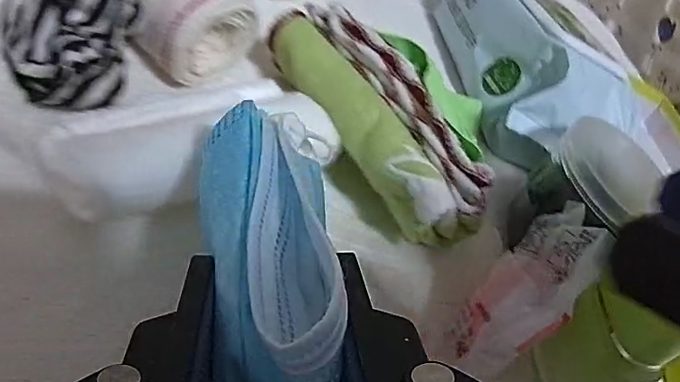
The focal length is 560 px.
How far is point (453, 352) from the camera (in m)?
0.172
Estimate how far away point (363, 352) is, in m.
0.085
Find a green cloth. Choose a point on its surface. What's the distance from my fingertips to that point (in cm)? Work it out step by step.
Where the fingertips would meet: pixel (267, 271), depth: about 13.1 cm
Green cloth: pixel (377, 138), depth: about 19.3 cm
Ahead = object depth - fingertip depth = 19.3 - 13.1 = 6.2 cm
Right of the fingertips: about 3.8 cm
Down from the fingertips: about -3.0 cm
Straight-line distance = sqrt(ahead^2 + right^2 + down^2) = sqrt(6.2^2 + 3.8^2 + (-3.0)^2) = 7.9 cm
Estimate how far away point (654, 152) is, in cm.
38.5
